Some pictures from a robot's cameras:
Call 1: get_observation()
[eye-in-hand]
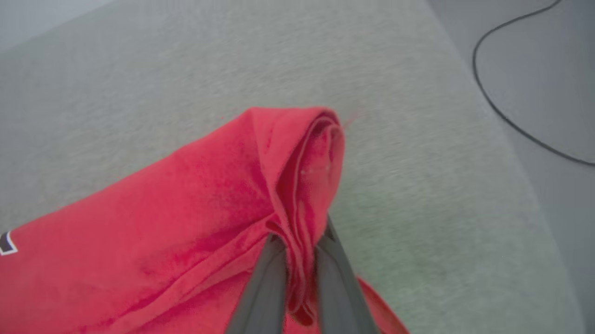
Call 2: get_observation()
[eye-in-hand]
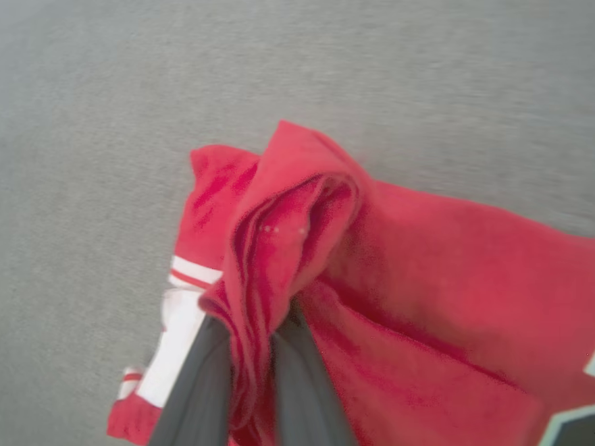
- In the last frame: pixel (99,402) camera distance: 192 millimeters
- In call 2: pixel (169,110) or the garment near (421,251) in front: the garment near (421,251)
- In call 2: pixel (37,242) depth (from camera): 228 millimeters
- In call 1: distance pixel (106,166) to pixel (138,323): 139 millimeters
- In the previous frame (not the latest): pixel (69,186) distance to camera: 207 millimeters
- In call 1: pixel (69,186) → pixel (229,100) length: 170 millimeters
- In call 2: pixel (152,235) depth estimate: 207 millimeters
